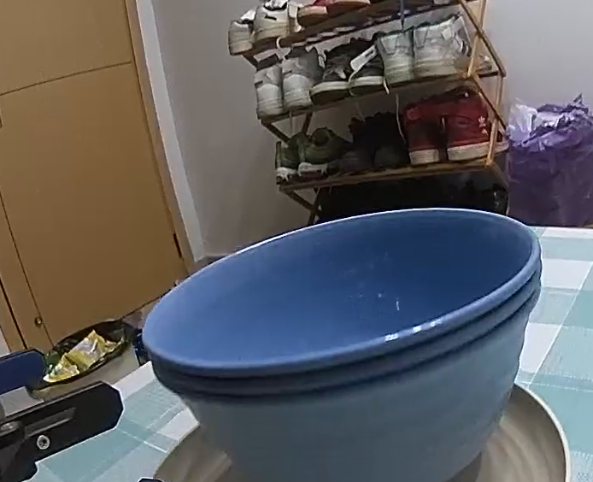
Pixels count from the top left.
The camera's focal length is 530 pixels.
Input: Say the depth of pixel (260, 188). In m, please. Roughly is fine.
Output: 2.2
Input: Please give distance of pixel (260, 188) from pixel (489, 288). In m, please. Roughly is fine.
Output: 2.0
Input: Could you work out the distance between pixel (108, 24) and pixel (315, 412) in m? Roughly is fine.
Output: 2.5
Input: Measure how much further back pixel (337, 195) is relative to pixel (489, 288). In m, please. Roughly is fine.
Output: 1.5
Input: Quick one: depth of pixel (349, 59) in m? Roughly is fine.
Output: 1.4
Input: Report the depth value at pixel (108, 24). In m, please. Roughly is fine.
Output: 2.2
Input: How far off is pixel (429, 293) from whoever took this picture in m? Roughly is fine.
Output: 0.3
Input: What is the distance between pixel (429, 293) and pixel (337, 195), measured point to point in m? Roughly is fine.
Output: 1.5
